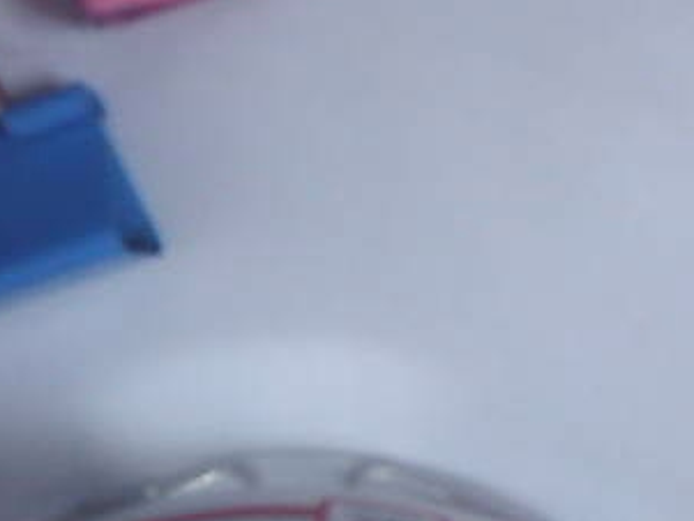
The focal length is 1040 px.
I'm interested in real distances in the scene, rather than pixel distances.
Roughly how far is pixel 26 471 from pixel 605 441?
0.174ft

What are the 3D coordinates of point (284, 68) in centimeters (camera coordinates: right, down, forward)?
(-0.5, -1.6, 8.9)

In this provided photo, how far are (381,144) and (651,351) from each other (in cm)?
3.0

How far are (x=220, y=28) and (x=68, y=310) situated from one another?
0.092ft

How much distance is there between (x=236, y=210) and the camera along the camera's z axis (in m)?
0.09

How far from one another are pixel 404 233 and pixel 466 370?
0.045 feet

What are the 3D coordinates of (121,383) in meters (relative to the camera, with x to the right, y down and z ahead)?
(-0.020, 0.011, 0.095)

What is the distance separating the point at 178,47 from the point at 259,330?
2.5 centimetres

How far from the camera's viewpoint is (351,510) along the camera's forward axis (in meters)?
0.09

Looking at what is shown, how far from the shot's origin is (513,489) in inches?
3.74

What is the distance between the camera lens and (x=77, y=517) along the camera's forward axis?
94 millimetres

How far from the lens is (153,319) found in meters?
0.09

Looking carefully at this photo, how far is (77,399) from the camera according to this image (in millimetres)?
95

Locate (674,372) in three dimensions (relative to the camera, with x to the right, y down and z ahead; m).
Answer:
(0.029, 0.010, 0.092)

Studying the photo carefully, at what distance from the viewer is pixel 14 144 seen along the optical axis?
89 millimetres

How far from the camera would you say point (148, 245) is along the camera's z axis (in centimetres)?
9.0

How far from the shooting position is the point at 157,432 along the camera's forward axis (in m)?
0.10
